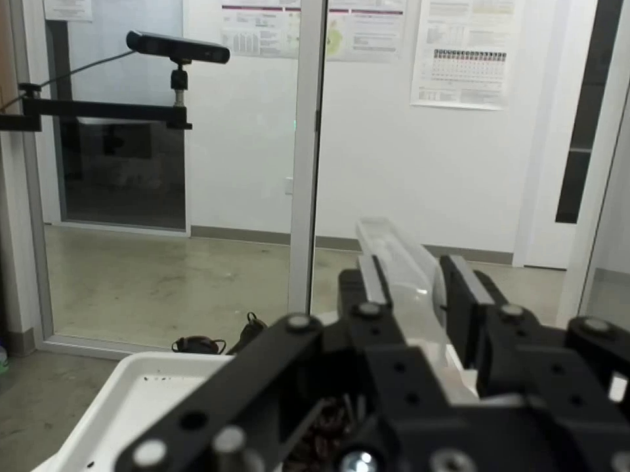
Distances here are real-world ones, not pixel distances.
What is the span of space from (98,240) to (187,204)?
0.61 m

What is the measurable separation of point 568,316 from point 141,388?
143.1 centimetres

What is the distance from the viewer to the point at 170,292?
2.34 m

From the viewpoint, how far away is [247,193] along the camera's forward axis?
2.95m

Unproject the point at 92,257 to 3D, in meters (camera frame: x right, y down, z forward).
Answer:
(-1.270, 0.122, 2.765)

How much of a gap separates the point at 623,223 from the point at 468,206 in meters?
1.82

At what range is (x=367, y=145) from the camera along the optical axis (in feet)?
9.87

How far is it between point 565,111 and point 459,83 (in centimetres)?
65.2

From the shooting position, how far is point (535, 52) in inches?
109.32

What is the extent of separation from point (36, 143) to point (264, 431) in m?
2.14

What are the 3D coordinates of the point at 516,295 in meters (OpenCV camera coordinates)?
(1.127, 0.332, 2.679)

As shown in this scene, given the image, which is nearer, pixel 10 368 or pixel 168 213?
pixel 10 368

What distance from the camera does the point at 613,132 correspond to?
1346 mm

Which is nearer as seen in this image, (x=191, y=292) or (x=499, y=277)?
(x=191, y=292)

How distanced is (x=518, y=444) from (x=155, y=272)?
2.65 m

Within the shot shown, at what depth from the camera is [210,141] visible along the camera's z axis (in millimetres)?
2917

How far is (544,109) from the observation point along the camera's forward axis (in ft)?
9.35

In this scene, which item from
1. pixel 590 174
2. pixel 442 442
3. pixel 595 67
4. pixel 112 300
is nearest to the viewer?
pixel 442 442

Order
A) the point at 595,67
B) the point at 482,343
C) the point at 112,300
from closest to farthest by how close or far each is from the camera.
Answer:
the point at 482,343
the point at 112,300
the point at 595,67

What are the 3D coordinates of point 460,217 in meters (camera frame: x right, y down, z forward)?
(0.934, -0.117, 3.082)

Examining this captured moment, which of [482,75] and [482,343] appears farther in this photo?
[482,75]

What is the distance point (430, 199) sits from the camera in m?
3.06

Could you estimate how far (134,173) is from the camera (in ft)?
10.30
